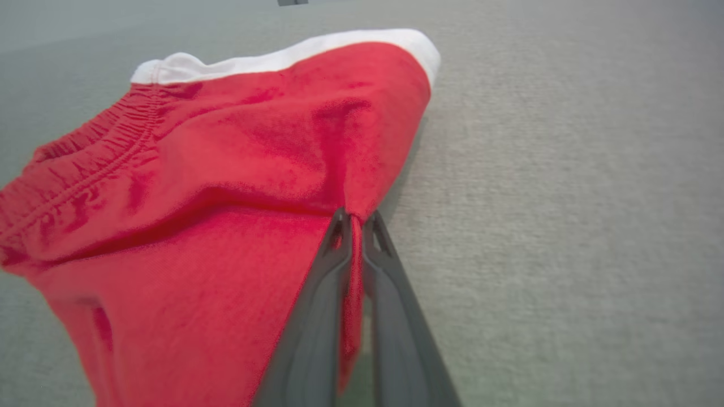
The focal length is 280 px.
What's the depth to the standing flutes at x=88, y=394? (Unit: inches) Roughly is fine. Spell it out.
Standing flutes not visible.
Does the surface at x=473, y=247 or the surface at x=630, y=92 sit farther from the camera?
The surface at x=630, y=92.
